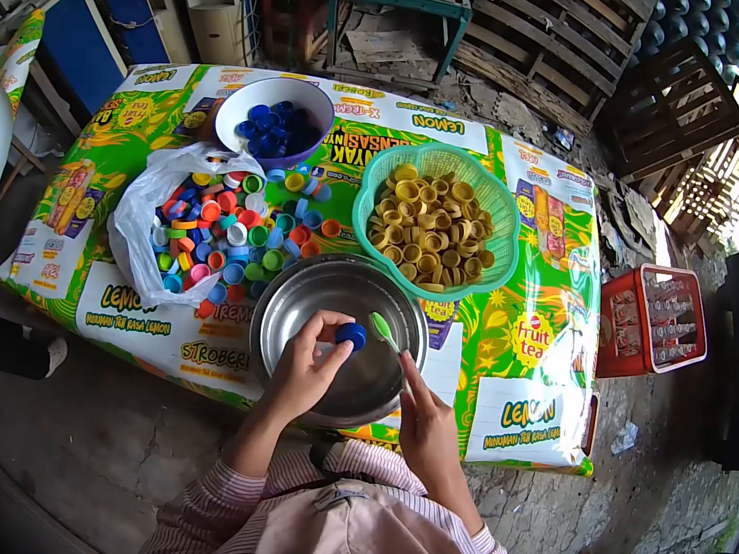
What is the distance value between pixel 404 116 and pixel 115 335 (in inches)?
27.15

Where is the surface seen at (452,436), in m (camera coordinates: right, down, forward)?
(0.092, 0.168, 0.326)

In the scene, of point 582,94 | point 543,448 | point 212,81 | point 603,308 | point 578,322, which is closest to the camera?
point 543,448

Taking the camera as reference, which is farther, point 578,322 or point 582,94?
point 582,94

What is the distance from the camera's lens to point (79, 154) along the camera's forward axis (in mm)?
536

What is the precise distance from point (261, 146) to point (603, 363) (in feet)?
3.20

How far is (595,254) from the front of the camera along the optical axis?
640 millimetres

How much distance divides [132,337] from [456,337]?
524mm

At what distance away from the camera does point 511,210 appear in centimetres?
52.1

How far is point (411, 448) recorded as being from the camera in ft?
1.04

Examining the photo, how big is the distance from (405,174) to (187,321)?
0.43 m

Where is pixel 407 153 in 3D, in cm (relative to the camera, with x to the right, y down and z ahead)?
(6.5, -20.1, 52.7)

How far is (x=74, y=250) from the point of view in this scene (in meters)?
0.46

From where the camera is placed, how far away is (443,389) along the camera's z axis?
1.608ft

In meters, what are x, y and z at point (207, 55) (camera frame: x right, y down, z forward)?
(-0.932, -1.366, 1.554)

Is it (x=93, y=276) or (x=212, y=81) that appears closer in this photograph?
(x=93, y=276)

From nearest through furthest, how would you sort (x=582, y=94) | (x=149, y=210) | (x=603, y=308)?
(x=149, y=210) → (x=603, y=308) → (x=582, y=94)

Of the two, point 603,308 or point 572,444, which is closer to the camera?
point 572,444

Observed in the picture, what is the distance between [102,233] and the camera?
19.37 inches

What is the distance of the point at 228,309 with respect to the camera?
48.4cm

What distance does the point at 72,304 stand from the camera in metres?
0.43

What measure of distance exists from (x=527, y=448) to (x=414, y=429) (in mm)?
305

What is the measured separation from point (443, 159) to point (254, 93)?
1.262 ft
